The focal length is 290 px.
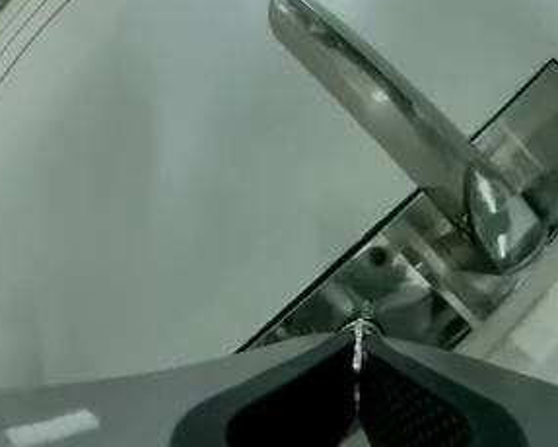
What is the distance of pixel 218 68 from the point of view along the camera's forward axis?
19.1 cm

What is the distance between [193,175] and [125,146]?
67 millimetres

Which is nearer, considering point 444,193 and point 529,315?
point 444,193

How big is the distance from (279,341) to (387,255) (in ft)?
0.232

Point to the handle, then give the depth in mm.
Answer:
(378, 98), 85 mm

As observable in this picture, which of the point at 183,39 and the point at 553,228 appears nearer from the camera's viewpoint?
the point at 553,228

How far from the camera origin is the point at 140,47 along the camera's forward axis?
22.2cm

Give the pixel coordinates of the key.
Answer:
(358, 339)

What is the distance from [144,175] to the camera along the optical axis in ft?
0.646

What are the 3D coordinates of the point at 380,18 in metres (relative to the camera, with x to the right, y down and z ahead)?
(0.059, -0.136, 0.158)

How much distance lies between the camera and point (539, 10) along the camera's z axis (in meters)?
0.120

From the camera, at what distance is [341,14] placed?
0.168 metres

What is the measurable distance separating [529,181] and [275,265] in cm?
14.6

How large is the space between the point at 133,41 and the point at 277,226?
0.692 feet

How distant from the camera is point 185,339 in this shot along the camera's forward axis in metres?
0.173

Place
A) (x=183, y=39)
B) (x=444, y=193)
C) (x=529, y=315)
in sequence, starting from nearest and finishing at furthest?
(x=444, y=193) → (x=529, y=315) → (x=183, y=39)

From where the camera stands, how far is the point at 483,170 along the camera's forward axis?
0.232 feet

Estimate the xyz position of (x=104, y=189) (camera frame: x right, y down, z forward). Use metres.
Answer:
(-0.126, -0.021, 0.208)

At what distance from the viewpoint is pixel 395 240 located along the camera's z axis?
13.4cm
